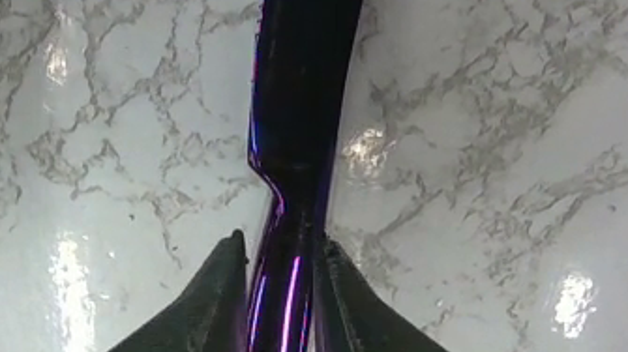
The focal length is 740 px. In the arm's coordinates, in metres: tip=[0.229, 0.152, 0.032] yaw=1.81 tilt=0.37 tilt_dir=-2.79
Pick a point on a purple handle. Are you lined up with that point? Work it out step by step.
Purple handle: pixel (282, 291)
Where the gripper would land: (283, 203)
Error right in the picture: about -0.001 m
Error up in the picture: about -0.025 m
Picture right, in the arm's axes = (cos(yaw), sin(yaw)) = (cos(1.81), sin(1.81)) = (-0.237, 0.972)
Picture up, in the arm's axes = (-sin(yaw), cos(yaw)) = (-0.972, -0.237)
Move = error right * picture right + error up * picture up = -0.001 * (-0.237, 0.972) + (-0.025) * (-0.972, -0.237) = (0.025, 0.005) m
Target = tip + move = (0.229, 0.152) + (0.025, 0.005) = (0.254, 0.157) m
Length of the move = sqrt(0.025^2 + 0.005^2) = 0.025 m
Lined up (within 0.02 m)? 0.025 >= 0.02, so no
